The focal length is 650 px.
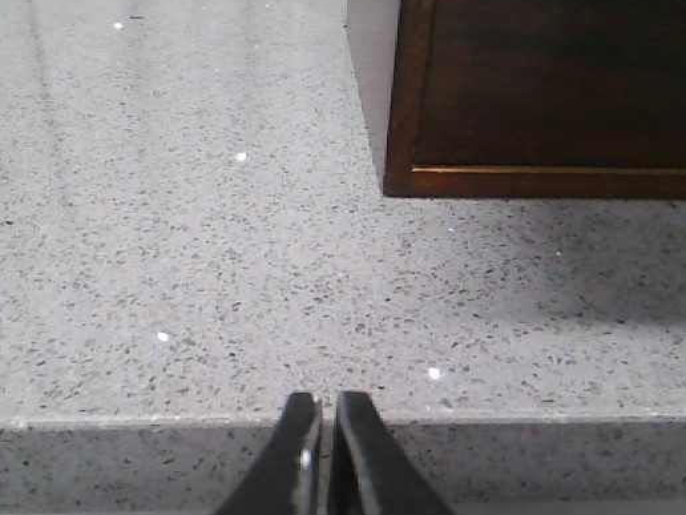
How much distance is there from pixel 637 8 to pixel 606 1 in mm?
12

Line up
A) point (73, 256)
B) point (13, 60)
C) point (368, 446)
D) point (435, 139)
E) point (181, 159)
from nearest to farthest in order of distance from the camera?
point (368, 446) → point (73, 256) → point (435, 139) → point (181, 159) → point (13, 60)

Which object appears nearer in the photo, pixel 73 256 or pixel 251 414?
pixel 251 414

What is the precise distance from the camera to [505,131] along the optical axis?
0.878 ft

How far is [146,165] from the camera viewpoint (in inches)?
11.94

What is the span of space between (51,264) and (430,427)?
0.486 ft

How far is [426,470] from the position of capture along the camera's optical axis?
0.194m

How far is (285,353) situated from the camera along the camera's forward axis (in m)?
0.205

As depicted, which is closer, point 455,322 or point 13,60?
point 455,322

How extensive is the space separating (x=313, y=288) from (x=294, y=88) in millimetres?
197

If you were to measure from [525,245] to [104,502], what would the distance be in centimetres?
17.4

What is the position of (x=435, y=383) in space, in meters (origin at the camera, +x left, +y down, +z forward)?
(-0.028, 0.038, 0.197)

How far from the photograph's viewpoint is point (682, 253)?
258 millimetres

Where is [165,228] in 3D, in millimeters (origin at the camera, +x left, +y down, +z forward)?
(71, -12, 261)

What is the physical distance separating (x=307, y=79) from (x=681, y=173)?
0.220m

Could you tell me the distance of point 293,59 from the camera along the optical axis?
436mm

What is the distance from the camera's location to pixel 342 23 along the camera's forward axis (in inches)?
19.97

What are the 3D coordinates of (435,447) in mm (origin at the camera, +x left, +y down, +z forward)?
(-27, 55, 190)

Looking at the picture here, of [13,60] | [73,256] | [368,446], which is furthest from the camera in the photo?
[13,60]

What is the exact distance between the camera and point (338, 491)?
99 mm

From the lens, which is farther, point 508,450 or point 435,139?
point 435,139

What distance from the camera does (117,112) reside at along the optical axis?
35.2 centimetres

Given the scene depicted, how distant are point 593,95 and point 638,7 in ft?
0.112
